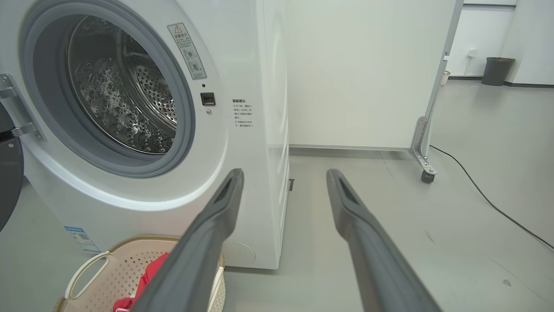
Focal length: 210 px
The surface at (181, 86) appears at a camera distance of 32 centimeters.
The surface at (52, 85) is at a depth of 38 centimeters.
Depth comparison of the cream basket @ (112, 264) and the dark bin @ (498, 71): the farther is the dark bin.
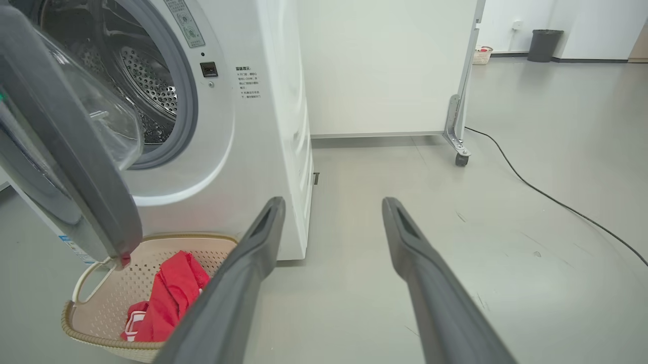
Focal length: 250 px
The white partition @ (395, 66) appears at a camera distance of 87 centimeters.
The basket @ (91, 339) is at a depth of 34 centimeters.
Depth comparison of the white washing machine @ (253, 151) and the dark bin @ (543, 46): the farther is the dark bin.
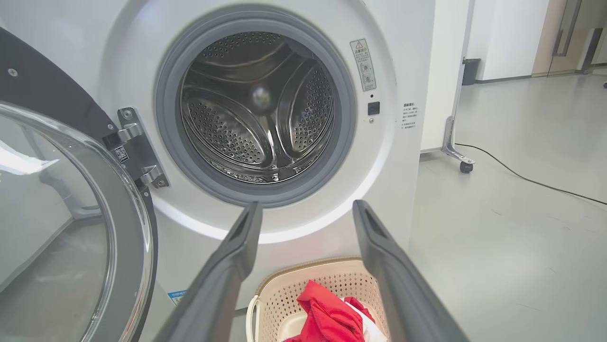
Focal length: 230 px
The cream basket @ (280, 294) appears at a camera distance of 49 centimeters.
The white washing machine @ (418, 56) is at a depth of 36 centimeters.
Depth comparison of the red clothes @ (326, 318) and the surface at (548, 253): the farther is the surface at (548, 253).
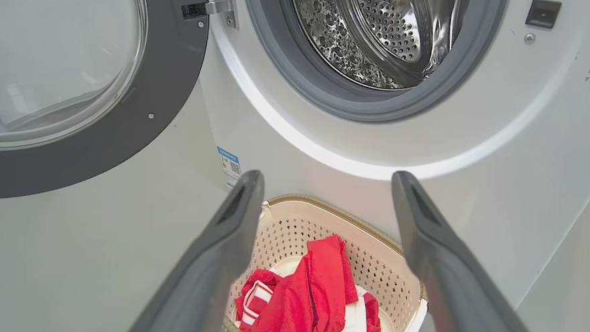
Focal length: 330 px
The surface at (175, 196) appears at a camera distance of 74 centimeters.
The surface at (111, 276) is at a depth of 59 centimeters.
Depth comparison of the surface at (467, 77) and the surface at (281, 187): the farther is the surface at (281, 187).
